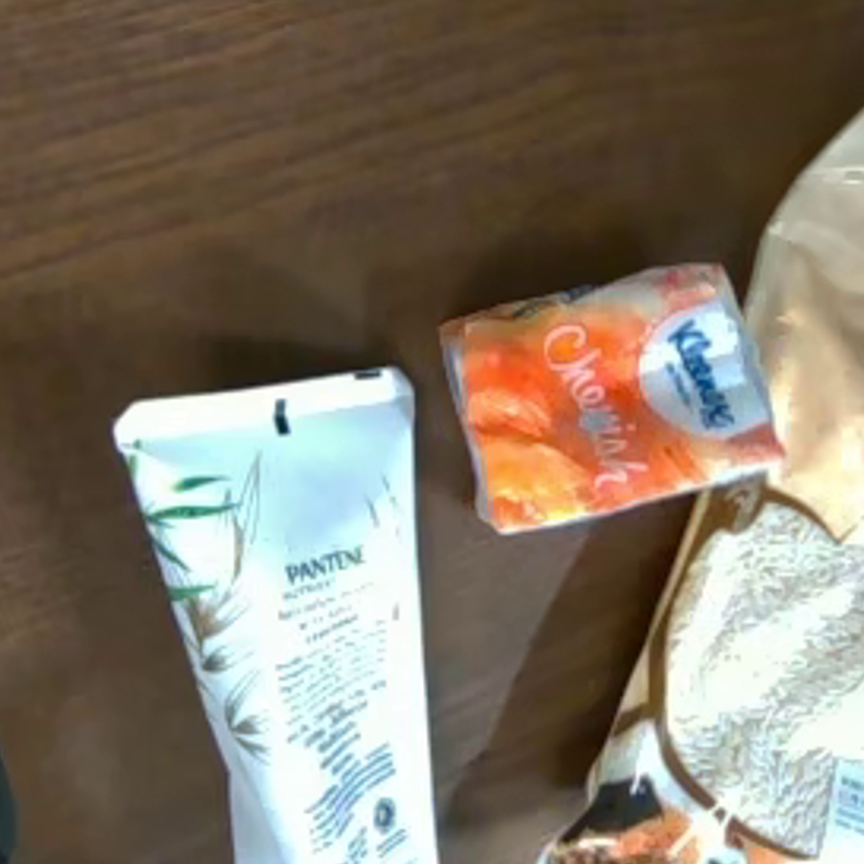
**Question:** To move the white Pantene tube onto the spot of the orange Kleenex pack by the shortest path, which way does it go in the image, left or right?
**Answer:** Right.

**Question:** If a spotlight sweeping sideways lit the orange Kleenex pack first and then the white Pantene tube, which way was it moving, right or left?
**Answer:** Left.

